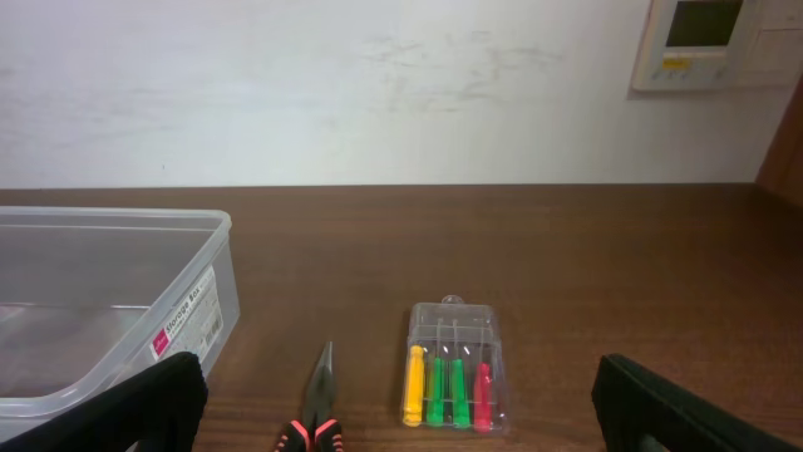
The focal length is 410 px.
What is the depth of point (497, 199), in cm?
58.6
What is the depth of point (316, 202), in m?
0.577
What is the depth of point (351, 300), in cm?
38.8
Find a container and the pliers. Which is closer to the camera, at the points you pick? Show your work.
Container: at (456, 383), depth: about 30.0 cm
Pliers: at (314, 433), depth: about 26.6 cm
Depths: 26.6 < 30.0
Answer: pliers
